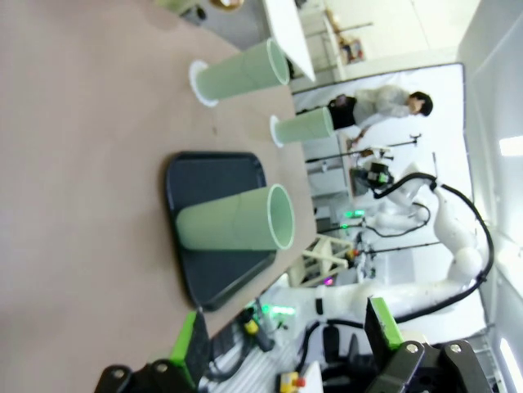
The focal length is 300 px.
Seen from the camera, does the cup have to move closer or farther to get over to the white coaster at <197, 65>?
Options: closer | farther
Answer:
farther
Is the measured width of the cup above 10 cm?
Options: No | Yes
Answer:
No
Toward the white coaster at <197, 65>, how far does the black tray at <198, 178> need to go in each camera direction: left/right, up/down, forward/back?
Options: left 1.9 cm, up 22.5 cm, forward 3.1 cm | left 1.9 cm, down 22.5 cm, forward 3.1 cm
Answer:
left 1.9 cm, up 22.5 cm, forward 3.1 cm
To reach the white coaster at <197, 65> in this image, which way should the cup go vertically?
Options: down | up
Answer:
up
